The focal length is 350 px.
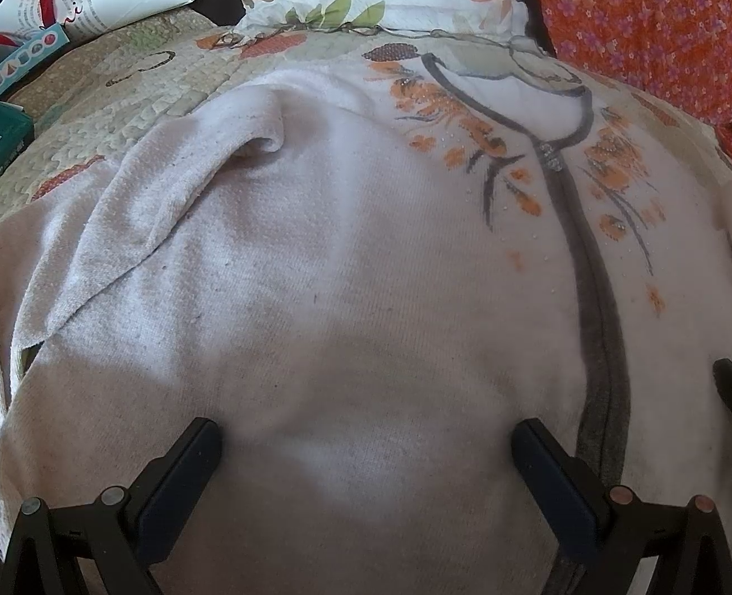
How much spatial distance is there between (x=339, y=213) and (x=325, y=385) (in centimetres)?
7.5

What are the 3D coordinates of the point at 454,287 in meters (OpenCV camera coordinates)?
(0.033, -0.004, 0.125)

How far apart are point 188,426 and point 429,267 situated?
10.2 cm

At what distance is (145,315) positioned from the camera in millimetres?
115

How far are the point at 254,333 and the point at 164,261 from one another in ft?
0.180

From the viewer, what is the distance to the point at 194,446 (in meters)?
0.082

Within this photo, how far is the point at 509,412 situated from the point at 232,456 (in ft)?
0.295

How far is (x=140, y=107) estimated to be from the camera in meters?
0.252

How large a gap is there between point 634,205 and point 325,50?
348mm

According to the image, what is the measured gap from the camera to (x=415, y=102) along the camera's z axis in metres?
0.228

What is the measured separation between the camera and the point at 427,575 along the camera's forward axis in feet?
0.248

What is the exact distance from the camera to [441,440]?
0.097 m

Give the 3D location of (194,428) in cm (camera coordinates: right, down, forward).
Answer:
(-5.1, 3.8, 8.9)

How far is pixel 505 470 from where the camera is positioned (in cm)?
9.1

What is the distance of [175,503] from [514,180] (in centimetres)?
20.4

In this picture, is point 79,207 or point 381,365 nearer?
point 381,365

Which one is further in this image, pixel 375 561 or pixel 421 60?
pixel 421 60

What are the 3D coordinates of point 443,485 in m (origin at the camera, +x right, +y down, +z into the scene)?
(0.023, 0.056, 0.090)

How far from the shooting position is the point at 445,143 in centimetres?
18.8

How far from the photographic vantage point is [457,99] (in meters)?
0.239

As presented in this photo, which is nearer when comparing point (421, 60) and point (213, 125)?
point (213, 125)

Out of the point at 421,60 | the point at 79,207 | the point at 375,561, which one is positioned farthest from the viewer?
the point at 421,60

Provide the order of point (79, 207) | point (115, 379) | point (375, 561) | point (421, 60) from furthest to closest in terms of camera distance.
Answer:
point (421, 60) → point (79, 207) → point (115, 379) → point (375, 561)
